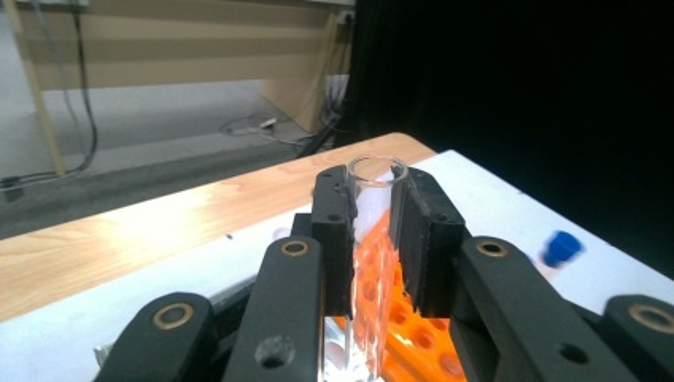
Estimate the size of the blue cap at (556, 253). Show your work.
True size: about 2.2 cm
Endpoints: (546, 264), (573, 237)
Size in the image = sqrt((573 - 546)^2 + (264 - 237)^2) = 38 px
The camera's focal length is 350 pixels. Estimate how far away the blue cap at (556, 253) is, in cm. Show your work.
Depth = focal length * true size / size in the image = 350 * 2.2 / 38 = 20.3 cm
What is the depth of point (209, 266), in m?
0.287
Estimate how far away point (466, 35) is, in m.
1.128
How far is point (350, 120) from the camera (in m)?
1.451
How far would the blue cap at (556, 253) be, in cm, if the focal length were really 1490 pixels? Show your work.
Depth = focal length * true size / size in the image = 1490 * 2.2 / 38 = 86.3 cm
